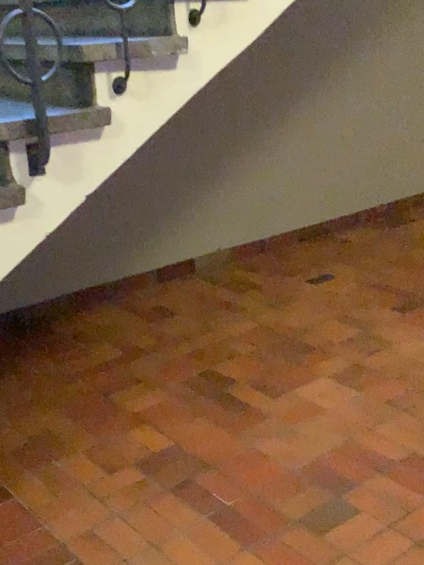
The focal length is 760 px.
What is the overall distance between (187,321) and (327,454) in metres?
1.36

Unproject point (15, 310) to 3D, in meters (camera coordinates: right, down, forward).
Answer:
(-1.06, 0.15, 4.09)

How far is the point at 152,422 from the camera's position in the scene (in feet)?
9.86

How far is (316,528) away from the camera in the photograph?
7.77ft

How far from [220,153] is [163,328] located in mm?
1363

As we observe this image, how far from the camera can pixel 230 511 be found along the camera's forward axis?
97.0 inches

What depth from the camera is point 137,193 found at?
4.35m

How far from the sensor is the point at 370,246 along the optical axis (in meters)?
5.00

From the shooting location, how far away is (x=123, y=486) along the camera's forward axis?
2.61 m

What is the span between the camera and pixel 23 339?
12.4 ft

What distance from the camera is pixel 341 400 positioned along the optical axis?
3.12m

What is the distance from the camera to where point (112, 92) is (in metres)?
2.15

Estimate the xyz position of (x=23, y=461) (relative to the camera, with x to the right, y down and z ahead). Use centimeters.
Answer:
(-69, 66, 276)

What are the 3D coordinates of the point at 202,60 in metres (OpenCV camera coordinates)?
(-0.03, -0.67, 2.31)
